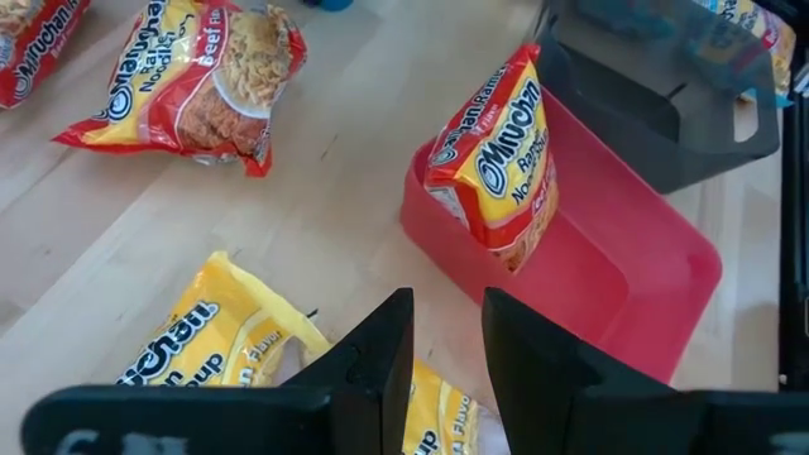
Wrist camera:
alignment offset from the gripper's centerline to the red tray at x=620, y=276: right by 15.5 cm / down by 8.6 cm
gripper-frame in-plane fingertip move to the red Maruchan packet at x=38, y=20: left by 22.2 cm / up by 9.0 cm
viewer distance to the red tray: 31.8 cm
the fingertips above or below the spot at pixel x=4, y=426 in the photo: above
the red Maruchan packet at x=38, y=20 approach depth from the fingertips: 16.3 cm
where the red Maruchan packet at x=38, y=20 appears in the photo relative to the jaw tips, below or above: above
